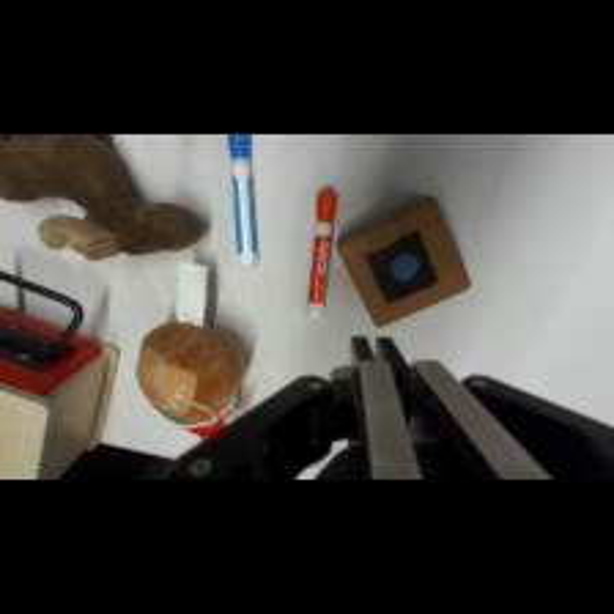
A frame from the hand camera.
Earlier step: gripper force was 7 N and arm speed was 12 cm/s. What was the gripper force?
7 N
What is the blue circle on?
The blue circle is on a dark square on the brown block.
Say how far the red marker at x=324, y=248 is from point x=195, y=187. (Unit: centimeters) Digits only.
13.2
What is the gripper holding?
Nothing
Determine the distance from the spot at x=404, y=261 to the blue marker at x=242, y=198. (Unit: centimeters) Digits only.
15.1
what depth is point x=428, y=333 at
(Unit: centimeters) Digits only.
33.5
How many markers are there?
Two markers
